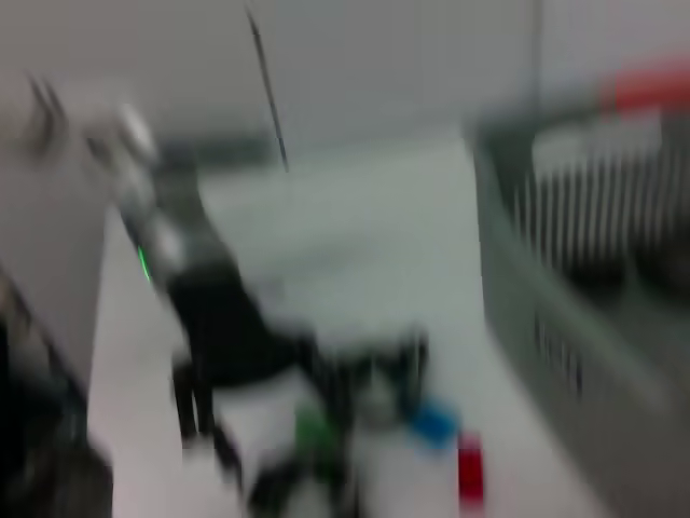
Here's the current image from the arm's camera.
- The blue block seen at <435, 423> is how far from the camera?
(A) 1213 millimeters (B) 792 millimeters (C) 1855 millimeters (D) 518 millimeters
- (D) 518 millimeters
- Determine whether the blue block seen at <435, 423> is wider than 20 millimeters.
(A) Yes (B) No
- (A) Yes
